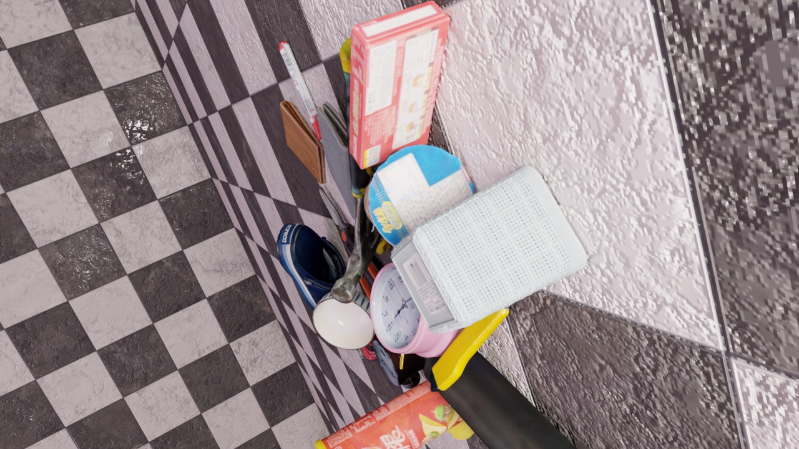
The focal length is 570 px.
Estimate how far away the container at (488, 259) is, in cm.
44.5
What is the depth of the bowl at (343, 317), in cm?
103.7
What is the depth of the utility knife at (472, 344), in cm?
59.0
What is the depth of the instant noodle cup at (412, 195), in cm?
56.2
